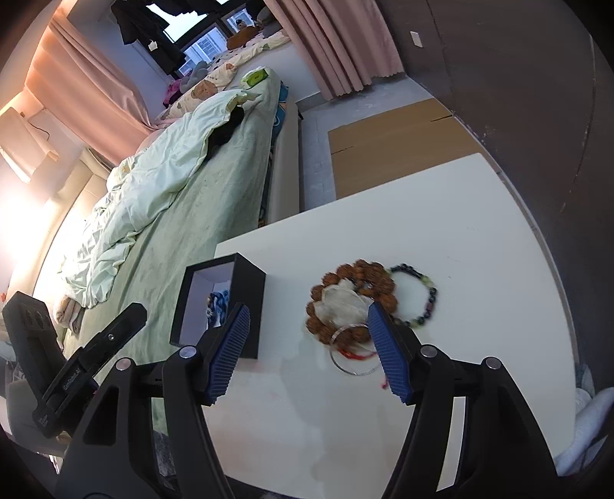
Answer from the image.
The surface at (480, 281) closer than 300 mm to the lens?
yes
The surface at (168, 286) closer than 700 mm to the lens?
yes
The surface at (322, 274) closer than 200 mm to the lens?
no
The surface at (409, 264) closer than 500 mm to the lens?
yes
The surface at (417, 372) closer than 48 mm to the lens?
no
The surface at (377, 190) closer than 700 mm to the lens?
yes
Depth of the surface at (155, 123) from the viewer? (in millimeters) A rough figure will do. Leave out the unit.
1466
